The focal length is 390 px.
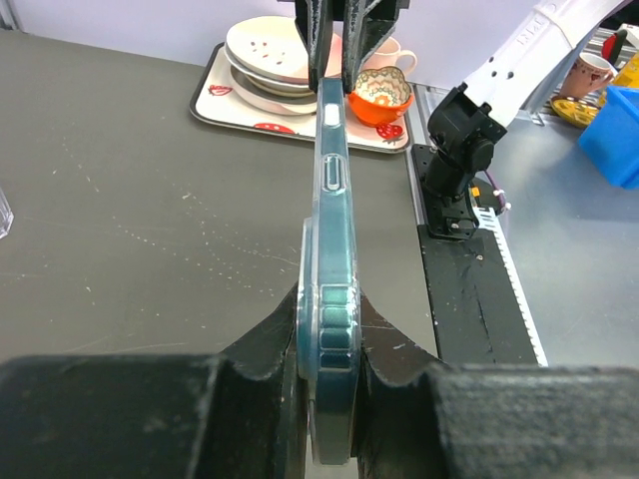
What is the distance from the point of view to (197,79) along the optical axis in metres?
0.672

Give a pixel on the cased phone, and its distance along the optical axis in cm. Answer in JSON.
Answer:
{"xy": [334, 230], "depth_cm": 9.3}

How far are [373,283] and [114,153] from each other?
388mm

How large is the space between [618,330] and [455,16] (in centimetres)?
58.3

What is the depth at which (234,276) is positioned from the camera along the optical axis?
1.435ft

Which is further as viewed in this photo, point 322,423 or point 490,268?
point 490,268

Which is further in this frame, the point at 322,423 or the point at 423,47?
the point at 423,47

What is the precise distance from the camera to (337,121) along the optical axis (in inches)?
5.43

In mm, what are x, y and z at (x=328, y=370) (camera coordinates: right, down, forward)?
(1, 26, 77)

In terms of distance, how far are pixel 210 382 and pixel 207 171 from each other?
53.2 centimetres

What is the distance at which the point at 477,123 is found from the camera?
0.461 m

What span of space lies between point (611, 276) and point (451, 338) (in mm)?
289

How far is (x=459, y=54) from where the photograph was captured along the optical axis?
0.760 meters

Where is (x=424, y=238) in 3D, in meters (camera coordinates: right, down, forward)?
(0.135, -0.003, 0.527)

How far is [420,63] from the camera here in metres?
0.773

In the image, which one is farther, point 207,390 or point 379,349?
point 379,349

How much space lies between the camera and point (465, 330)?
0.445m

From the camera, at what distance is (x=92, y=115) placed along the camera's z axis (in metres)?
0.565
